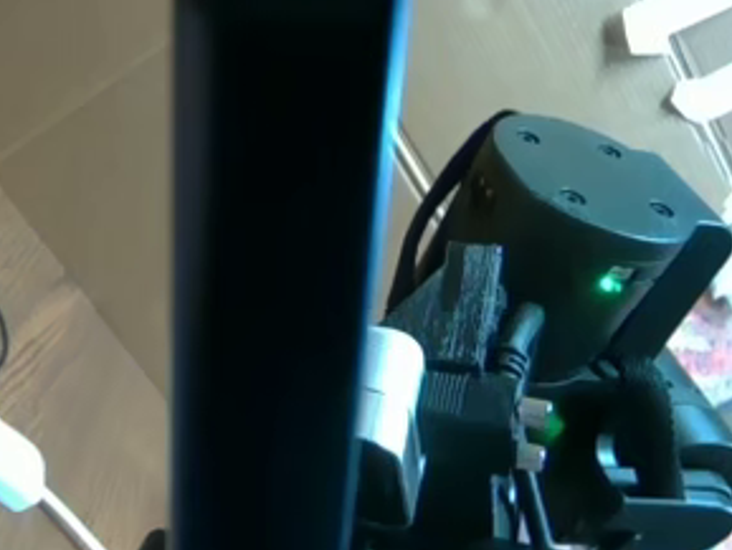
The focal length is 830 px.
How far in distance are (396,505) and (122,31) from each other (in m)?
0.88

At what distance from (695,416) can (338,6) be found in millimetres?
261

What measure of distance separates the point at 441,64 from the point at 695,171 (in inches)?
13.09

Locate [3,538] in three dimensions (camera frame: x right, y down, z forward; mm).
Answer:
(-298, 219, 637)

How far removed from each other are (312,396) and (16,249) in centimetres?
95.6

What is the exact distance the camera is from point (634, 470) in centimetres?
27.1

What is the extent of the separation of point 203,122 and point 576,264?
0.18 metres

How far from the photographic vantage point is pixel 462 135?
101.3 centimetres

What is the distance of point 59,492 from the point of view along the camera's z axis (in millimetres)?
744

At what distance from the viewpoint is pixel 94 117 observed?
95.2 centimetres

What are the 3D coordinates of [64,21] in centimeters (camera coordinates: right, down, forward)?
(-34.8, -29.5, 90.8)

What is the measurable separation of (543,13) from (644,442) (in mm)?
790

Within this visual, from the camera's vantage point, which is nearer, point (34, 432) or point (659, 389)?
point (659, 389)

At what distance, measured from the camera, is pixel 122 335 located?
1049 mm

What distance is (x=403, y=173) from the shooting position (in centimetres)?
102.0

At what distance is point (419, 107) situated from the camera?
99.5cm

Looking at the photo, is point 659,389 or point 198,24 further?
point 659,389

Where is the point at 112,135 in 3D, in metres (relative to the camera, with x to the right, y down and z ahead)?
(-0.306, -0.169, 0.962)

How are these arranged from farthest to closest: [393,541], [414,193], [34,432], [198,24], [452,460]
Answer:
[414,193] > [34,432] > [393,541] > [452,460] > [198,24]

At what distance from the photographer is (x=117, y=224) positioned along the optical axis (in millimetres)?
1000

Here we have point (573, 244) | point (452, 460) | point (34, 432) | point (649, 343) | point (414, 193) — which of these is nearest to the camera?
point (452, 460)

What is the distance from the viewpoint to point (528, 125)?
0.24 meters

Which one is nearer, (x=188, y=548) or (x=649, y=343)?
(x=188, y=548)
